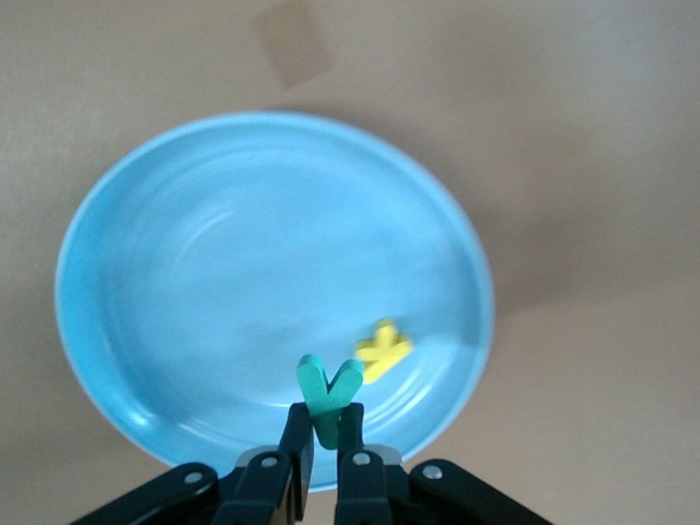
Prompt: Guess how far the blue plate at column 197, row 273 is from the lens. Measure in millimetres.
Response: 203 millimetres

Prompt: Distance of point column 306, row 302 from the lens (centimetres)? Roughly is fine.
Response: 21 centimetres

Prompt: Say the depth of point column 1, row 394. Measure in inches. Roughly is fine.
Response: 9 inches

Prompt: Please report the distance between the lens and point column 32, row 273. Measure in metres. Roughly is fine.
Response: 0.21 metres

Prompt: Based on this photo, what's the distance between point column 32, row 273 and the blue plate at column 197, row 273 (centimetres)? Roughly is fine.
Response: 8 centimetres

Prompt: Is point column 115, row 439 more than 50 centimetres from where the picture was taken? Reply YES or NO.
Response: NO

